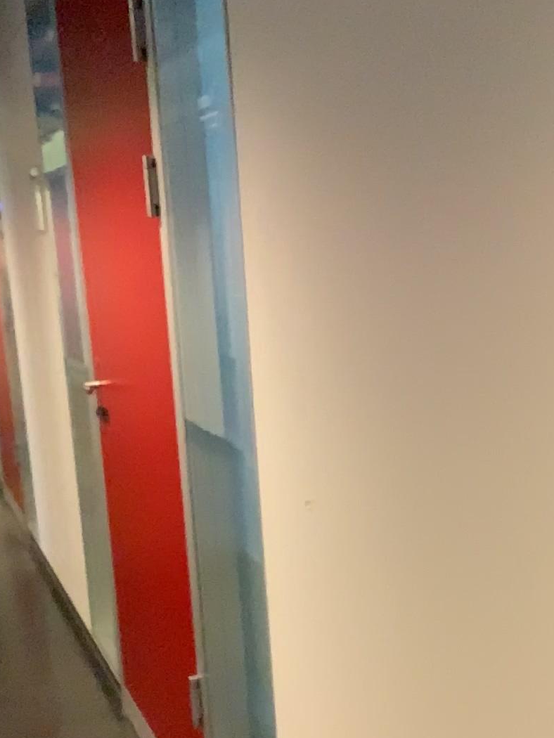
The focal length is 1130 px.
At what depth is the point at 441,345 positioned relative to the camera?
50.0 inches

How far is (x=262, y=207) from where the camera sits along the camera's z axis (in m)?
1.77

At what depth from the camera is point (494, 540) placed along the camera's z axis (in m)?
1.19

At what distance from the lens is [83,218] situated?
3.33 m

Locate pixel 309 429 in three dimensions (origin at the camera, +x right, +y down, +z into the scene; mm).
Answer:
(49, 91, 1688)

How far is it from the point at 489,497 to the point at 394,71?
489 millimetres

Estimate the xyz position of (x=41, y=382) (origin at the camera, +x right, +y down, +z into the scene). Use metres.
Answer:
(-0.89, 0.05, 4.20)

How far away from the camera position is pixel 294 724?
191cm

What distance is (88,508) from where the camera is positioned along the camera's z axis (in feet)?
12.8

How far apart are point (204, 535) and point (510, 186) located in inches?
58.9

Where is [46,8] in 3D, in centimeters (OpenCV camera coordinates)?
(-67, -104, 331)

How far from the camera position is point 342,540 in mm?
1605

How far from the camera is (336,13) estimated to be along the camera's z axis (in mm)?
1431

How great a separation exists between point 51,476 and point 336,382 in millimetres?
2932

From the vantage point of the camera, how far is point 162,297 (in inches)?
101
